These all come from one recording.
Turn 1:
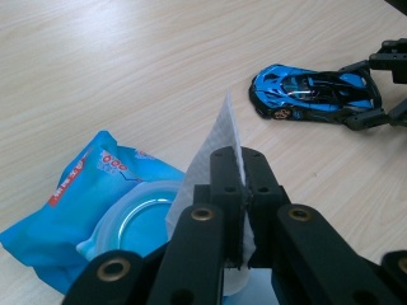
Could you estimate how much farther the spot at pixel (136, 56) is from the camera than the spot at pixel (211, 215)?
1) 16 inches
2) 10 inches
2
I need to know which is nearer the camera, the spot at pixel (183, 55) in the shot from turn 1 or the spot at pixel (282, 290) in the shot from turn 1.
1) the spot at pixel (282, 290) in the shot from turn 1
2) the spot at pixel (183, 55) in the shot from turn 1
1
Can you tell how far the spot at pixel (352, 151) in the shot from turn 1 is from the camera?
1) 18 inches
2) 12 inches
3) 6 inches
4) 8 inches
2
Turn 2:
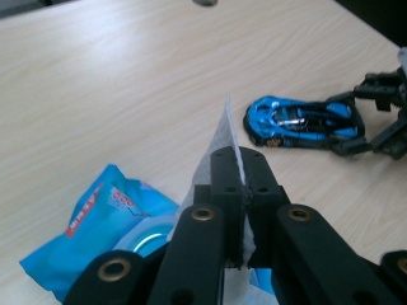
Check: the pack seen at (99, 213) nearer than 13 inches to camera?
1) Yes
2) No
1
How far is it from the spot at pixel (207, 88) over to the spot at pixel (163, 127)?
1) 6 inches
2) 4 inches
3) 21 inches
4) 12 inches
2
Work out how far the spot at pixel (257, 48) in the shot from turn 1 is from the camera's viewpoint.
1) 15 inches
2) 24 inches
1
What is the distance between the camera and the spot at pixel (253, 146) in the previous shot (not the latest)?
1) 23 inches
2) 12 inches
2
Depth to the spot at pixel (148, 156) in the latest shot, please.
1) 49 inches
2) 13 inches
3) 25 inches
2
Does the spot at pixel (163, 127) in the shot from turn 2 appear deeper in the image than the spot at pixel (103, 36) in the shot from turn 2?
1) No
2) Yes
1
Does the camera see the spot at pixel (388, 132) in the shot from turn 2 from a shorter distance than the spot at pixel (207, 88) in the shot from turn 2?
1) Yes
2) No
1
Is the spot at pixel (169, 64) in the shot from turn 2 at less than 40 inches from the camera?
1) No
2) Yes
2
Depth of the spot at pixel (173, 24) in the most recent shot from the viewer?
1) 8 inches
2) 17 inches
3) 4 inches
2
